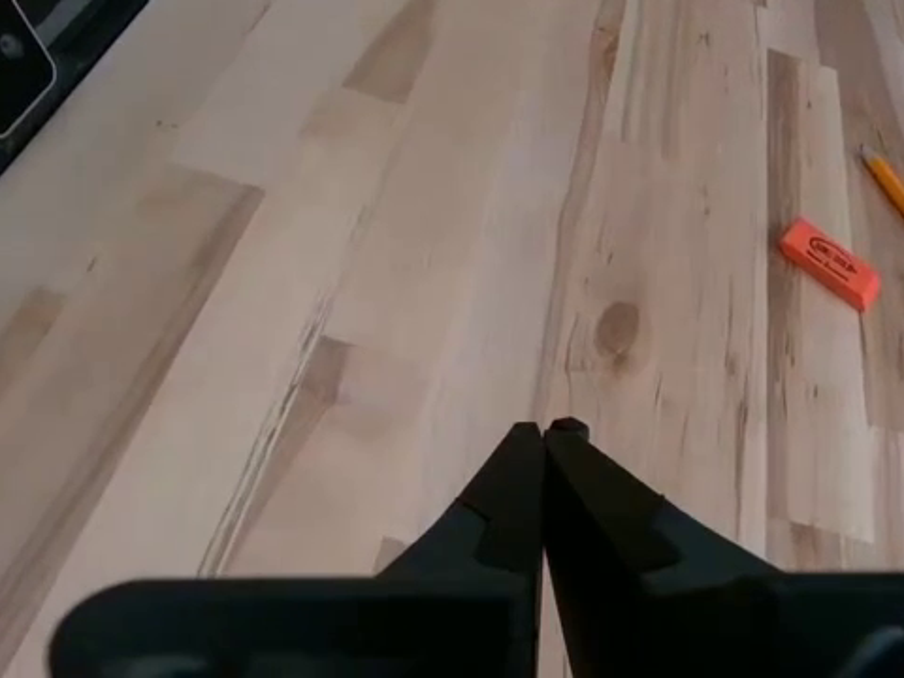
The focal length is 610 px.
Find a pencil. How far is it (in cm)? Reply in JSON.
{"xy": [903, 198], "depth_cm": 30.6}
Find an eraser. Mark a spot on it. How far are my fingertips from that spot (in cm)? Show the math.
Where the fingertips would meet: pixel (551, 447), depth: about 10.9 cm
Eraser: pixel (810, 247), depth: about 27.8 cm
Forward = object depth - fingertip depth = 27.8 - 10.9 = 16.9 cm
Right of the fingertips: about 13.5 cm
Down from the fingertips: about -6.2 cm
Distance = sqrt(forward^2 + right^2 + down^2) = sqrt(16.9^2 + 13.5^2 + (-6.2)^2) = 22.5 cm
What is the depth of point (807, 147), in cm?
31.9
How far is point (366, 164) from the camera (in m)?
0.265
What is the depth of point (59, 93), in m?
0.249
